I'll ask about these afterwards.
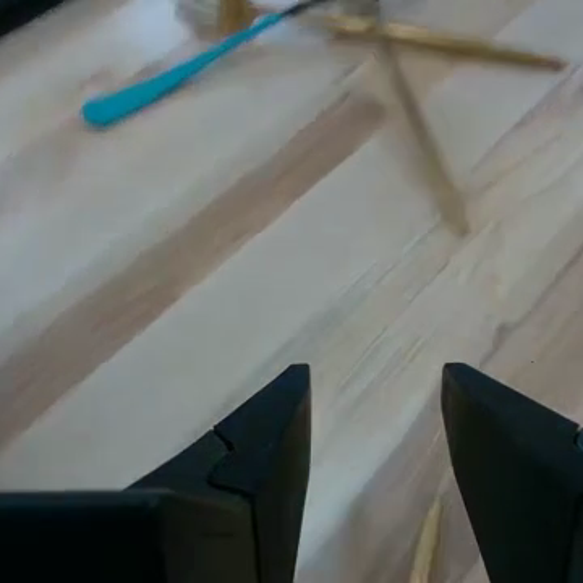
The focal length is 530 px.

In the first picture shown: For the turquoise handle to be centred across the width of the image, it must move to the right.
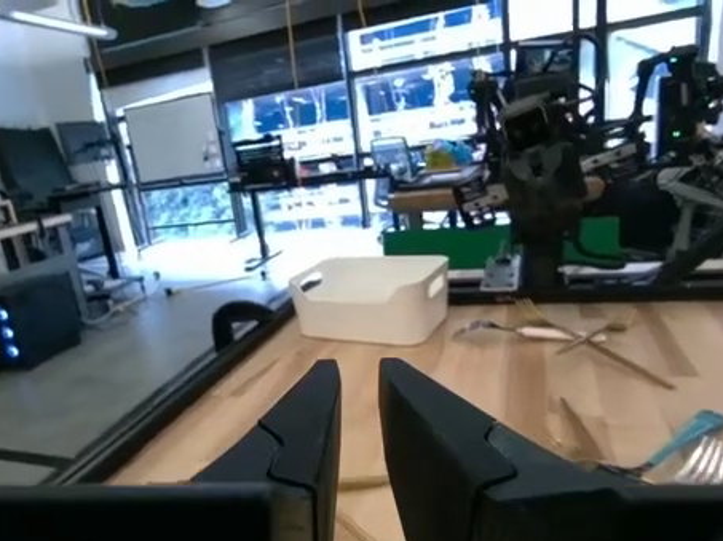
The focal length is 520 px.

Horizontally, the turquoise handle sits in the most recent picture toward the right.
